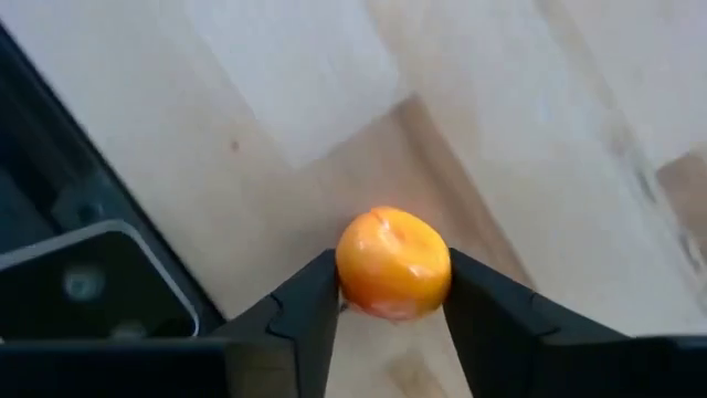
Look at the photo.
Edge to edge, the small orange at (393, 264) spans 2.8 cm.
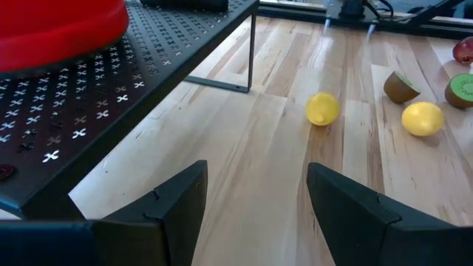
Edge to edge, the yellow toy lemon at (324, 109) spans 4.2 cm.
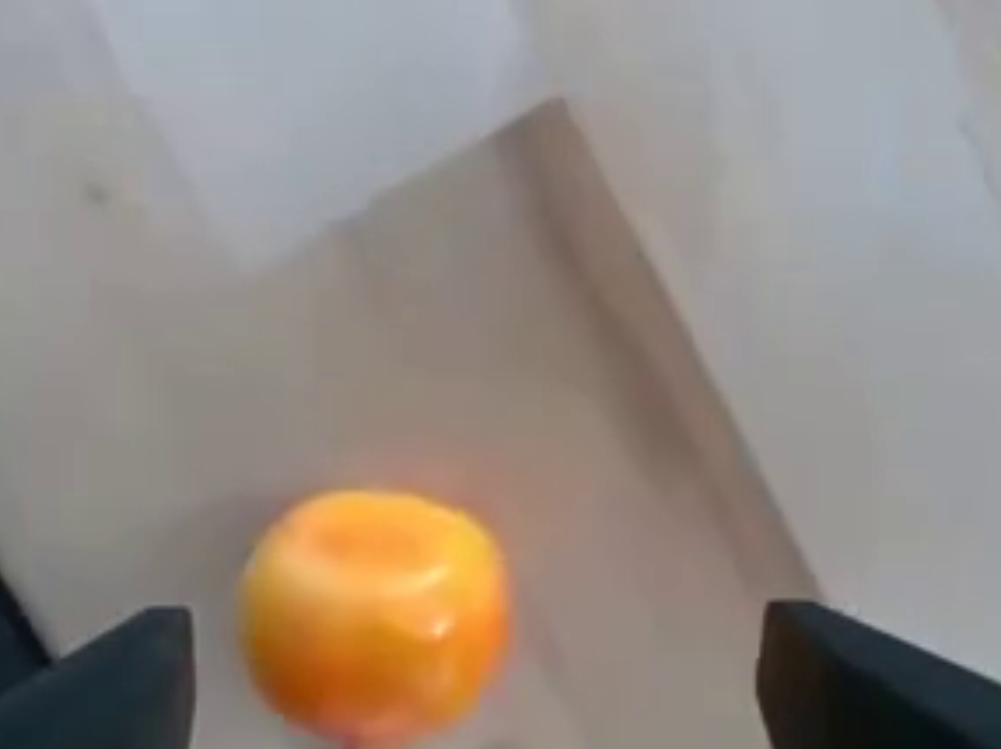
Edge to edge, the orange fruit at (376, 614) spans 3.0 cm.
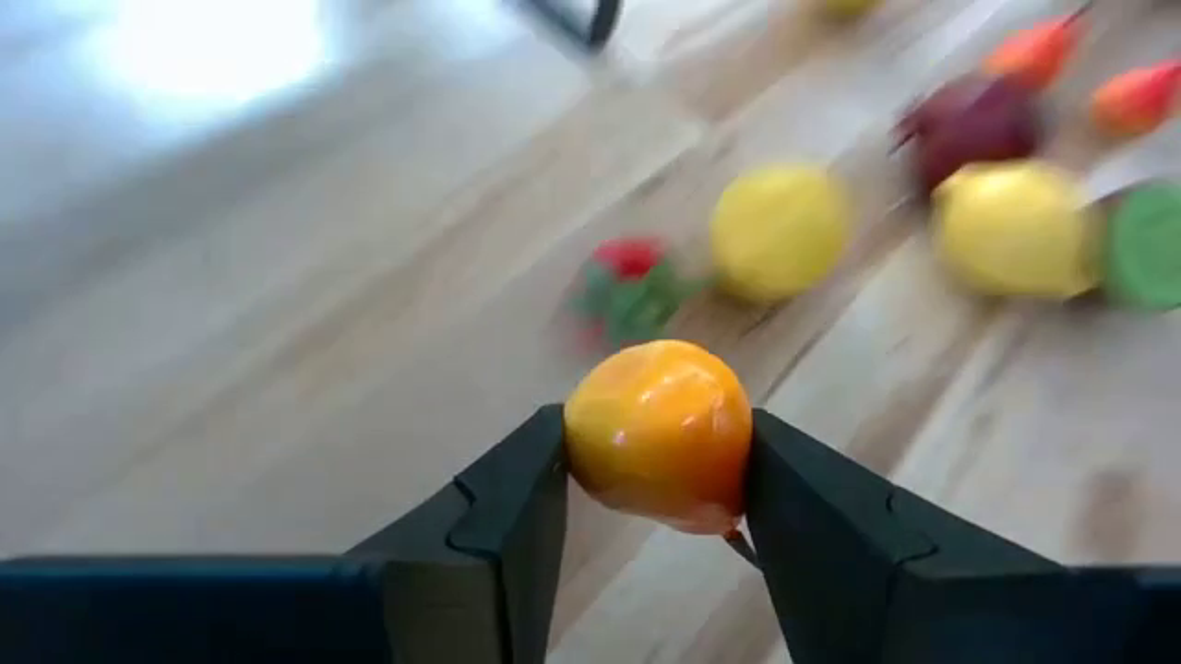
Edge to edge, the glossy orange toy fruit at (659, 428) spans 2.8 cm.
